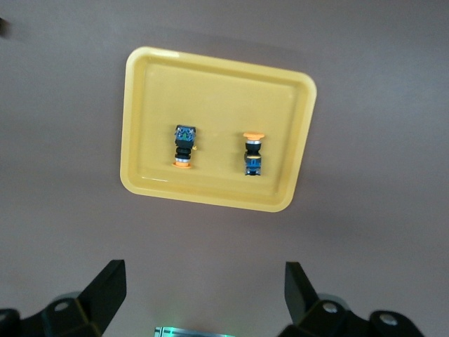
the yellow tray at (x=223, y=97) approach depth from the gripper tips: 35.5 centimetres
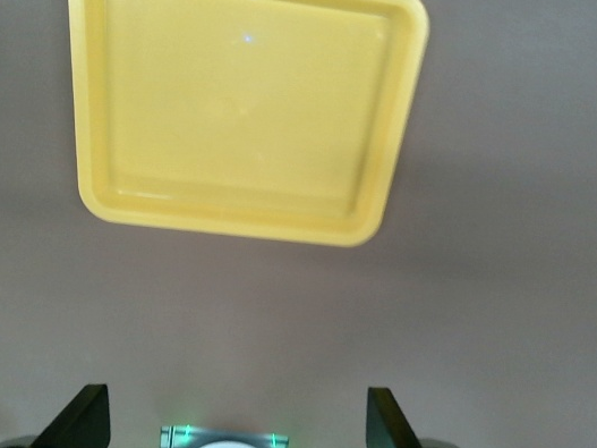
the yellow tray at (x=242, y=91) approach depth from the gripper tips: 31.3 centimetres
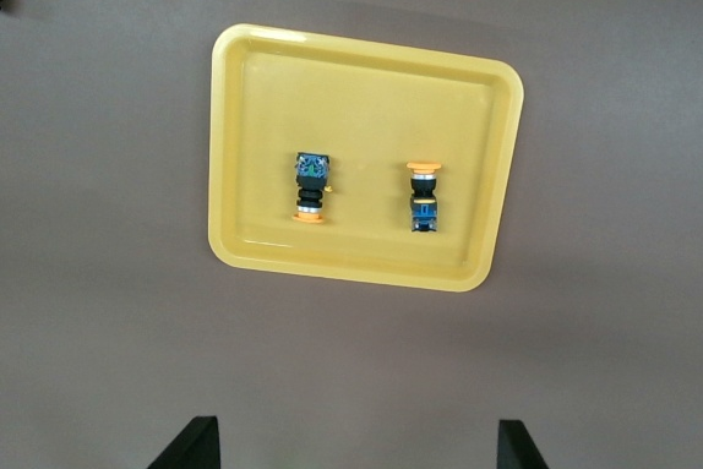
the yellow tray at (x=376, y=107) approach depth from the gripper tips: 39.9 centimetres
